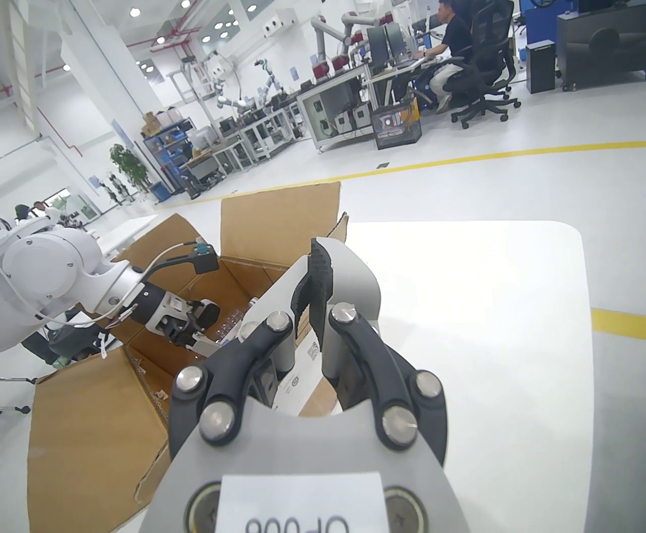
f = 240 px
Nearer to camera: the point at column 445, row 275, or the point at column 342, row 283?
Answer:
the point at column 342, row 283
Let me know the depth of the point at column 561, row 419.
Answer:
22 centimeters
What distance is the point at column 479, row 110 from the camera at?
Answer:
228 centimeters
